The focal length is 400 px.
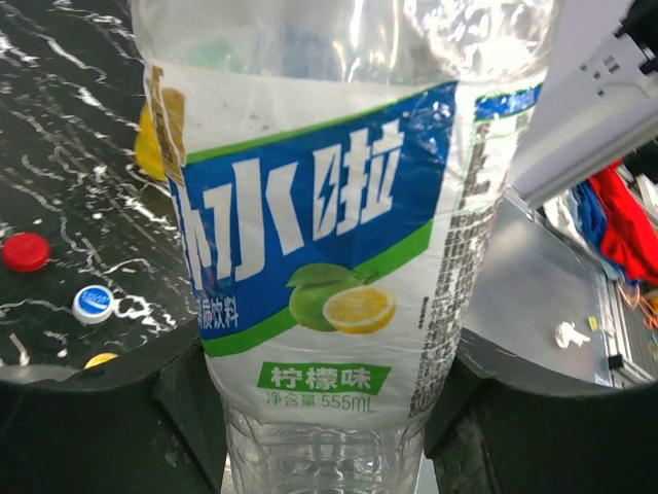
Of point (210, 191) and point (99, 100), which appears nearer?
point (210, 191)

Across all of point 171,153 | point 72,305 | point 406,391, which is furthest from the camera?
point 72,305

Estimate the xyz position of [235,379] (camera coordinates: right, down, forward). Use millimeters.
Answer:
(-19, 26, 82)

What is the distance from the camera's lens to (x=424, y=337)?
0.075m

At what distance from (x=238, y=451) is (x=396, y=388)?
0.047m

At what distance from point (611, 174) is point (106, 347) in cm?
101.9

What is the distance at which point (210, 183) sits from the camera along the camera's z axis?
60 millimetres

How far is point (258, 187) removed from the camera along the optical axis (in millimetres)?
59

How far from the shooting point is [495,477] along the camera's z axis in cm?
7.0

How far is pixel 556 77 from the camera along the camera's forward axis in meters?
0.672

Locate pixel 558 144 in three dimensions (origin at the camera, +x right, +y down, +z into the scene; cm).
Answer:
(25.6, -11.9, 44.6)

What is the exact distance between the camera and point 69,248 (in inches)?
14.46

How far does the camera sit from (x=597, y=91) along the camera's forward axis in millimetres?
393

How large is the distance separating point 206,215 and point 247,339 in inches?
1.01

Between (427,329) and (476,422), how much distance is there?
2.1cm

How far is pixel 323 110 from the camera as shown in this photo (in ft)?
0.174

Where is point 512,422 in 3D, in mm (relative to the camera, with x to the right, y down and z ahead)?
(29, 27, 64)

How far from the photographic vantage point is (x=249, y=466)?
100 mm

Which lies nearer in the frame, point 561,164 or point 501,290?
point 501,290

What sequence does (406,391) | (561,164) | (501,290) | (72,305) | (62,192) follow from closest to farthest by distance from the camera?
(406,391)
(72,305)
(62,192)
(501,290)
(561,164)

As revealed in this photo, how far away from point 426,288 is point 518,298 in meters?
0.700

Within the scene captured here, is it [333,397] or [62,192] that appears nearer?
[333,397]

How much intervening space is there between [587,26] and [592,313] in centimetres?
52.4
